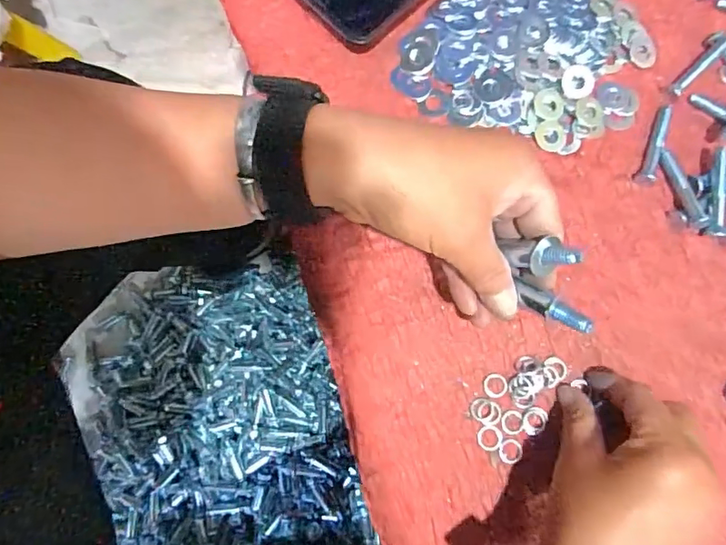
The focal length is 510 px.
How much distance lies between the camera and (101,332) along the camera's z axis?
2.476 feet

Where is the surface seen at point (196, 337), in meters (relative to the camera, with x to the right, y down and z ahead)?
(-0.234, 0.091, 0.725)

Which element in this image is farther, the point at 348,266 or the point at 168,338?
the point at 168,338

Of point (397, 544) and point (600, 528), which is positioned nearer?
point (600, 528)

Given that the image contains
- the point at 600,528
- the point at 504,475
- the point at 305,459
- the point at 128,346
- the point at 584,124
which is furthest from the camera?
the point at 128,346

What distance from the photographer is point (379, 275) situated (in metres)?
0.322

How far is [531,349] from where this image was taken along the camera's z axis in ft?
1.035

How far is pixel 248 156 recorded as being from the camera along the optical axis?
0.749 ft

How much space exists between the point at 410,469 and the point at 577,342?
0.423 ft

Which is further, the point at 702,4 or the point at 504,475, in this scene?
the point at 702,4

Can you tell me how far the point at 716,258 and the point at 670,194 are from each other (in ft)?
0.162

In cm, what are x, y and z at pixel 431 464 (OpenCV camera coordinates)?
(4.0, 11.3, 30.2)

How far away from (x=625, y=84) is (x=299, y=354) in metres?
0.485

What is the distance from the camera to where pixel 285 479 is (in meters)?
0.653

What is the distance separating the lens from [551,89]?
0.342m

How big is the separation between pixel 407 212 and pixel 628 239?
183mm

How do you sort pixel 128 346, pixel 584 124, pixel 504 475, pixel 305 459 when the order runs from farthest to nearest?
pixel 128 346 → pixel 305 459 → pixel 584 124 → pixel 504 475

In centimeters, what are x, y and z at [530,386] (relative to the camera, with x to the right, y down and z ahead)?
(10.1, 6.9, 31.0)

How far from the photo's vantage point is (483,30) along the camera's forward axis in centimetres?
34.9

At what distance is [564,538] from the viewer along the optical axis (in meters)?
0.235

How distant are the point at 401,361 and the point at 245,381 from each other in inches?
15.80

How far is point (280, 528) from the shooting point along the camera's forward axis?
2.140 feet

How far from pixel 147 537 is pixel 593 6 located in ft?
2.490
